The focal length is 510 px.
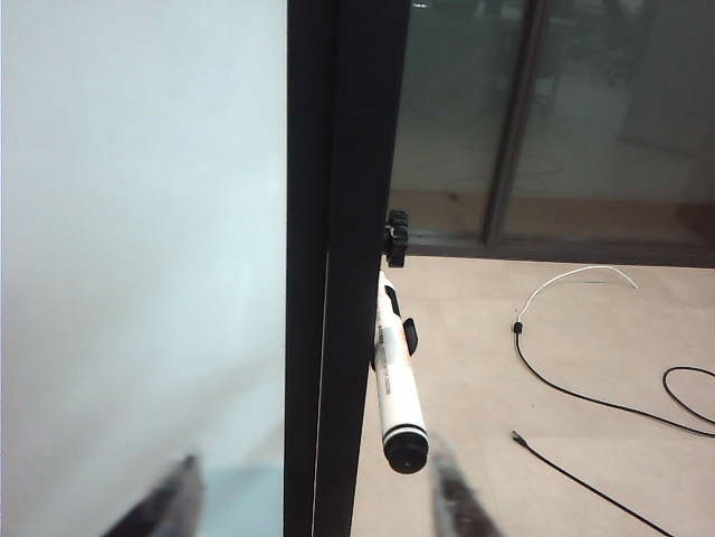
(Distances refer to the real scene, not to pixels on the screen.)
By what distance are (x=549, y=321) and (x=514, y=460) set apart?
65.2 centimetres

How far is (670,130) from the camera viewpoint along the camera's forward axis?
188.1cm

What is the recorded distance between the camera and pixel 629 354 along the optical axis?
162.2cm

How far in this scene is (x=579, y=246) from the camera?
6.891ft

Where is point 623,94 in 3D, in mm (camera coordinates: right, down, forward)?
(916, -606, 1799)

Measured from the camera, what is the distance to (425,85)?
1746 mm

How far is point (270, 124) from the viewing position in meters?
0.17

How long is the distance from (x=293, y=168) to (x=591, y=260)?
7.148 ft

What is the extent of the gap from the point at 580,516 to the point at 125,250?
1.18 meters

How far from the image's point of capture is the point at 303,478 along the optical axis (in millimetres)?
262

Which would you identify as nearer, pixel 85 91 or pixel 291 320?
pixel 85 91

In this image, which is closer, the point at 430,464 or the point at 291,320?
the point at 291,320

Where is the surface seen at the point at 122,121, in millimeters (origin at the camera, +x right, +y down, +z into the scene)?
(-81, -49, 171)

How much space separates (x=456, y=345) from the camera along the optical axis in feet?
5.20

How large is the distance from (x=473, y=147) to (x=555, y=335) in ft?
2.39

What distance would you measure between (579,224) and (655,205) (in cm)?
30.2

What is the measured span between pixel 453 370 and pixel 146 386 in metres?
1.32

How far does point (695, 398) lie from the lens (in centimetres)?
145.7

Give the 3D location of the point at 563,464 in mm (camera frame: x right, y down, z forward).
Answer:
(474, 469, 1212)

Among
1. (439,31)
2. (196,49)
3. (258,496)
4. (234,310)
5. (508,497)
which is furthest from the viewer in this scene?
(439,31)

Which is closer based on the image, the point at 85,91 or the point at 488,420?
the point at 85,91

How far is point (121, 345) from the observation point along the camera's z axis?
0.22 m

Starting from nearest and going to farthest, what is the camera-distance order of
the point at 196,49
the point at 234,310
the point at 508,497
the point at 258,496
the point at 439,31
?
the point at 196,49 → the point at 234,310 → the point at 258,496 → the point at 508,497 → the point at 439,31
